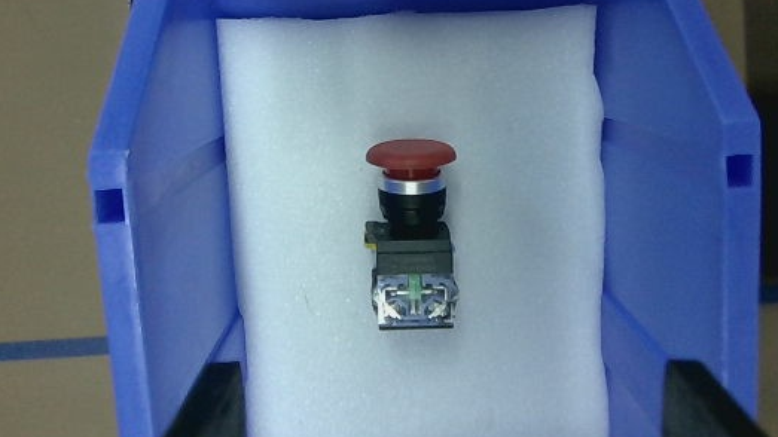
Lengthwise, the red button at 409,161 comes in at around 0.035 m.
